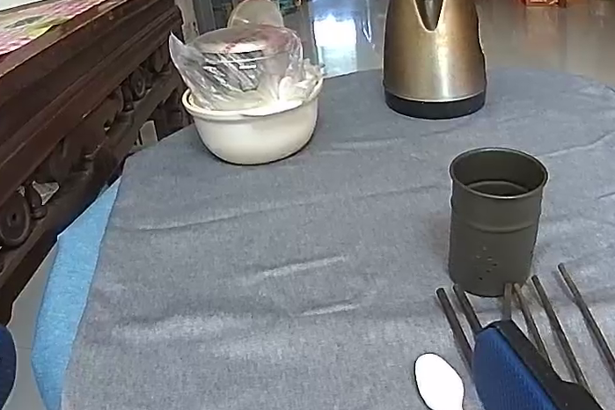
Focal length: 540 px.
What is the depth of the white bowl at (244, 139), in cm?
68.0
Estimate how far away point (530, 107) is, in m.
0.70
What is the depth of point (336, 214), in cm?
55.1
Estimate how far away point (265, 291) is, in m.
0.46
